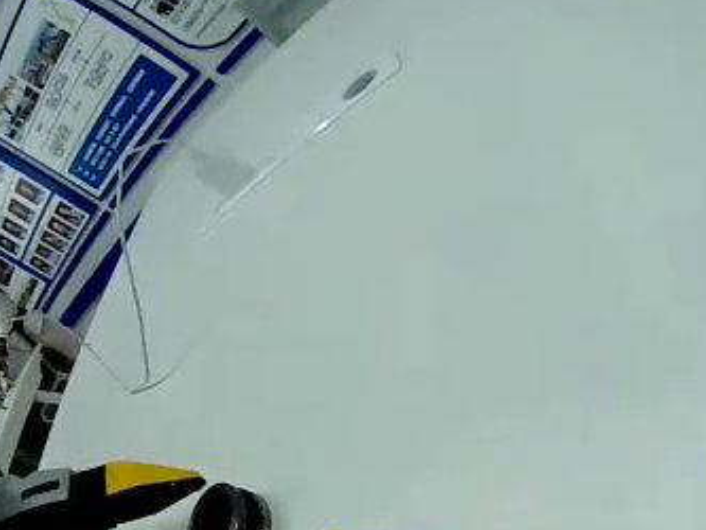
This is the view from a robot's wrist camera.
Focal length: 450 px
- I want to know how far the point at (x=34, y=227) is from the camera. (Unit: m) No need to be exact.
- Relative to the camera, the point at (x=34, y=227) sits at a depth of 2.65 m.
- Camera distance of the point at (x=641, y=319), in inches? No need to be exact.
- The point at (x=641, y=319) has a depth from the camera of 5 in.
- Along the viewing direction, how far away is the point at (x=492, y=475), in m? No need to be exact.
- The point at (x=492, y=475) sits 0.12 m from the camera.
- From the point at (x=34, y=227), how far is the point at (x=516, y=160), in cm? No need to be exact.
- The 3D distance between the point at (x=34, y=227) and the point at (x=516, y=160) comes to 340 cm.
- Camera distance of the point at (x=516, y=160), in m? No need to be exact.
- Looking through the camera, the point at (x=516, y=160) is about 0.20 m away.
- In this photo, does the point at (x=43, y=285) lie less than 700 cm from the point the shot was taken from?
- yes
